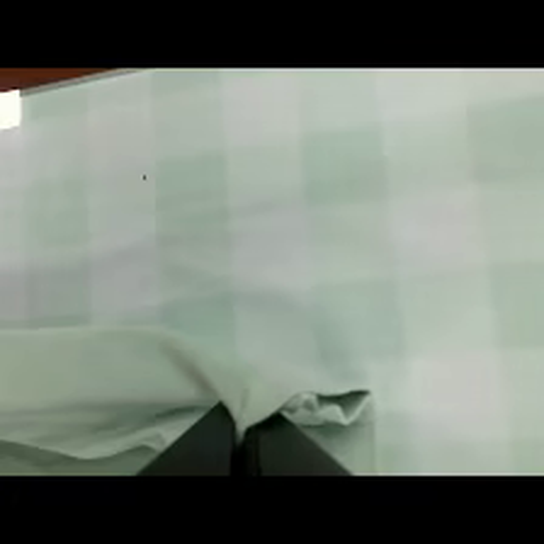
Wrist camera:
Input: Does the spot at [292, 363] lie beyond 150mm of the camera? (yes/no)
Output: yes
Input: From the camera, how far is the spot at [49, 265]? Reply in plain English.
Output: About 305mm.
Input: Are the camera and the spot at [95, 91] separated by more than 200mm? (yes/no)
Output: yes
Input: Is the spot at [282, 455] in excess of 300mm from the lens? (yes/no)
Output: no
